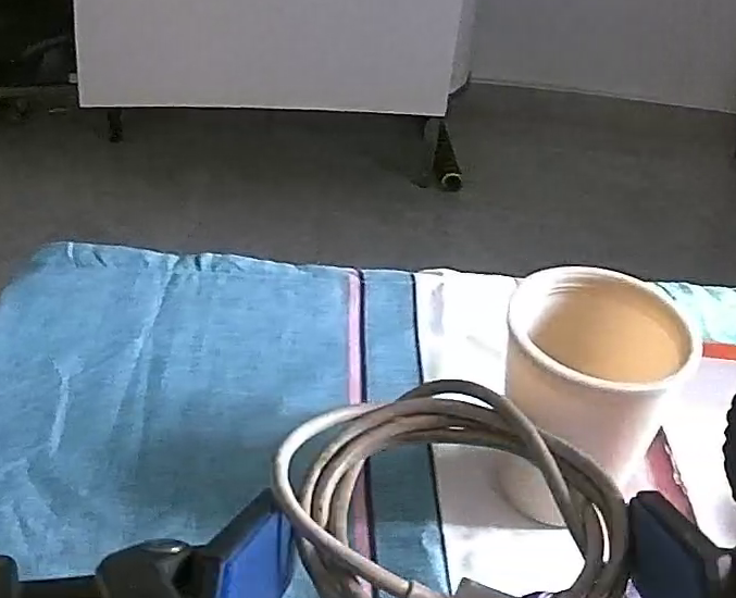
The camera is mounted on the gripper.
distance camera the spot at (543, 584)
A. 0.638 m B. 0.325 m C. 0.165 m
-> B
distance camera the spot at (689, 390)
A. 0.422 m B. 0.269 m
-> A
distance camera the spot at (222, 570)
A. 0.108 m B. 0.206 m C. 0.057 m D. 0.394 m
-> A
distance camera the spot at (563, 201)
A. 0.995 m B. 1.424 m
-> B
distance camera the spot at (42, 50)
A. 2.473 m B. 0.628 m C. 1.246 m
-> C
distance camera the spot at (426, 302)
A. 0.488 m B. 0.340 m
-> A
